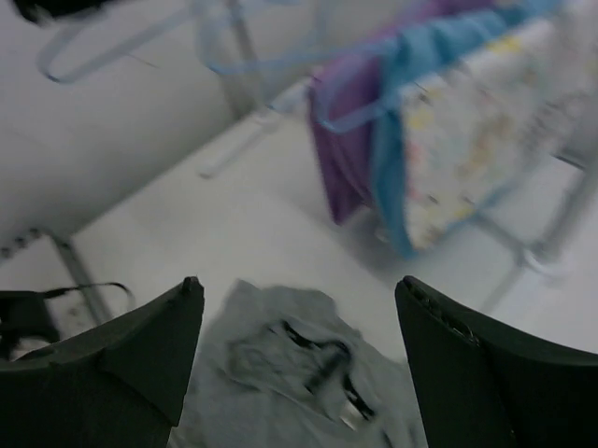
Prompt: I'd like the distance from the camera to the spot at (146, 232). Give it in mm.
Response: 659mm

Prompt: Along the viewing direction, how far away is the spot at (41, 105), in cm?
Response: 62.7cm

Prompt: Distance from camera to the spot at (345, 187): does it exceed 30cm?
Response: Yep

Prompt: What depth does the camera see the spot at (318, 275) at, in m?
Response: 0.549m

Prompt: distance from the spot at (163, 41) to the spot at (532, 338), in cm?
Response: 80.0cm

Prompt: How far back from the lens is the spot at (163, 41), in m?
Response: 0.706m

